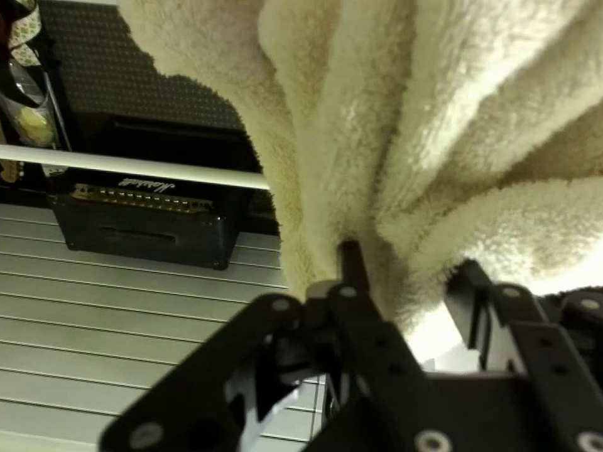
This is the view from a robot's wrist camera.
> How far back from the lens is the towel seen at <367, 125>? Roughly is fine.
13 cm
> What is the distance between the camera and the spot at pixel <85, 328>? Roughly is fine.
127 cm
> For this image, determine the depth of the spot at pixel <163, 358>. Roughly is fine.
120 cm
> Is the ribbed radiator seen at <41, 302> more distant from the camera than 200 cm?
no
